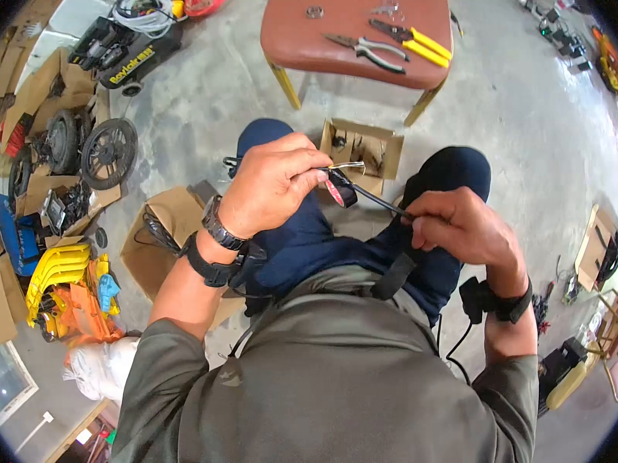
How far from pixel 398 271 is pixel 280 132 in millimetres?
321

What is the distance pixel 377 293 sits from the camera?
328 mm

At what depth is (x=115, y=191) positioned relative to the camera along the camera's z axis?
3.078ft

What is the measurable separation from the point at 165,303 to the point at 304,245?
0.244 metres

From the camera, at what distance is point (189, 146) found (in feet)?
2.904

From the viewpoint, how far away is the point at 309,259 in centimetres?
40.7

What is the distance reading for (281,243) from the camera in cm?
39.8

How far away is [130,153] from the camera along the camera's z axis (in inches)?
34.82

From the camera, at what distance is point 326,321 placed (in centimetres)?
27.2

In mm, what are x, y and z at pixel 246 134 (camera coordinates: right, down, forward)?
(-119, -189, 421)

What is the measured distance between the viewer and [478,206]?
0.194 m

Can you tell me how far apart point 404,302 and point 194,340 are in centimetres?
30.4

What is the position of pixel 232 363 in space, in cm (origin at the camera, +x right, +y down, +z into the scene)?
(-8.5, 14.8, 22.7)

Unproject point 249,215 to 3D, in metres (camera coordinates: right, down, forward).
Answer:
(-0.059, -0.016, 0.232)

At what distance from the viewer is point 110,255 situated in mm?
1156

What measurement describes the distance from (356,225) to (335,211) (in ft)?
0.294
